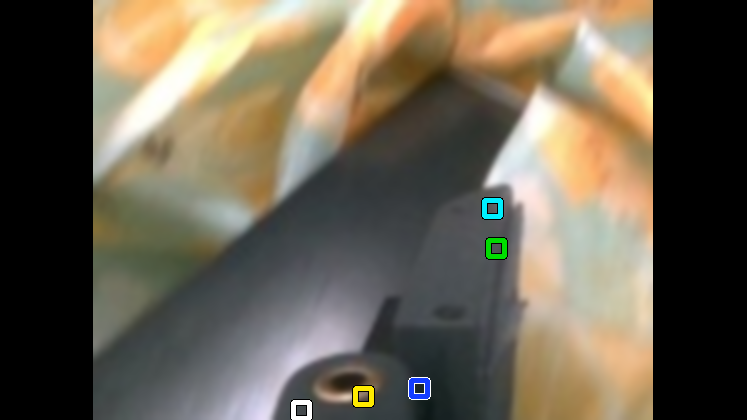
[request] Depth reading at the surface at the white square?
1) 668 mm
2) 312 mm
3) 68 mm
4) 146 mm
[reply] 3
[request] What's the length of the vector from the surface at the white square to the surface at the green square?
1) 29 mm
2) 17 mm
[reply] 1
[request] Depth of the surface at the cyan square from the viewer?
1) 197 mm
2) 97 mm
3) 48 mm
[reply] 2
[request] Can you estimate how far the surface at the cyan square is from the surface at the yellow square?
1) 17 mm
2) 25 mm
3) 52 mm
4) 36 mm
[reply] 4
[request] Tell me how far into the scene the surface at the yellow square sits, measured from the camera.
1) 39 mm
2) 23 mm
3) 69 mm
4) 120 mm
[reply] 3
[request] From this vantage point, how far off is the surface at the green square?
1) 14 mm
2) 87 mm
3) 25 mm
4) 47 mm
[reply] 2
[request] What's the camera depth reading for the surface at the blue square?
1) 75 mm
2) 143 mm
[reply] 1
